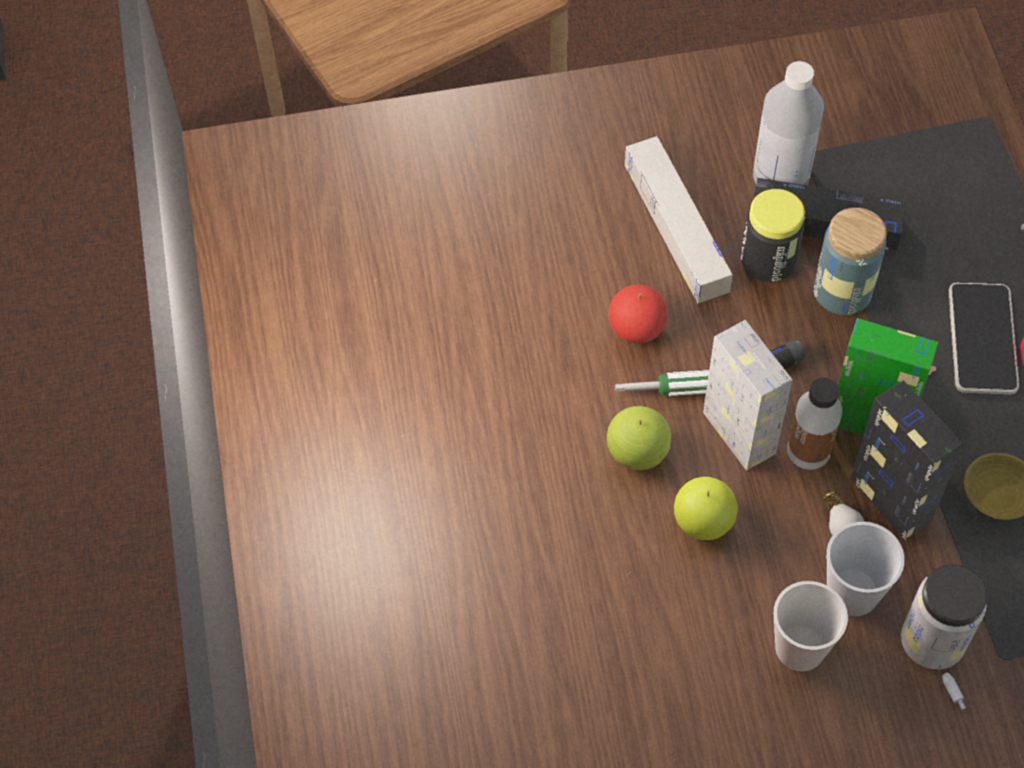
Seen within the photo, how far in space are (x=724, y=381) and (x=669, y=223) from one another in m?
0.265

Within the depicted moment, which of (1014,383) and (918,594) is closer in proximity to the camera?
(918,594)

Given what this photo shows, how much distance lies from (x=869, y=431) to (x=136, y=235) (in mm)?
1787

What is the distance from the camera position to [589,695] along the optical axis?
1900 millimetres

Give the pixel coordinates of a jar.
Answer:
(773,235)

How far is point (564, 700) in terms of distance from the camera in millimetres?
1897

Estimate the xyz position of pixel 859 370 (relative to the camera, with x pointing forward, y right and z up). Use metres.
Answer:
(1.932, 0.363, 0.014)

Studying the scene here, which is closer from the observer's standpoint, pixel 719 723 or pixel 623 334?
pixel 719 723

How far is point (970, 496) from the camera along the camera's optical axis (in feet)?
6.485

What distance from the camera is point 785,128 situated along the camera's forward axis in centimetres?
209.0

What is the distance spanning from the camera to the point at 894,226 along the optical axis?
2134mm

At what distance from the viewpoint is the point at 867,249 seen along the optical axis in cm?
200.9

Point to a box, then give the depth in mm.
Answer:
(678,220), 2143 mm

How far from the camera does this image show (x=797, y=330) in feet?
6.928

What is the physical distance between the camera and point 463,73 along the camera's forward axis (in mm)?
3498

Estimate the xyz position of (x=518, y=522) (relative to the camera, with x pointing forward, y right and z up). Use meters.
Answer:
(1.998, 0.007, -0.149)

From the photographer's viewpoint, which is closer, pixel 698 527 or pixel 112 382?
pixel 698 527

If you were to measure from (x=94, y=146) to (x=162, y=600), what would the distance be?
3.062 feet

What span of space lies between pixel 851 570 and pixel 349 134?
809 mm
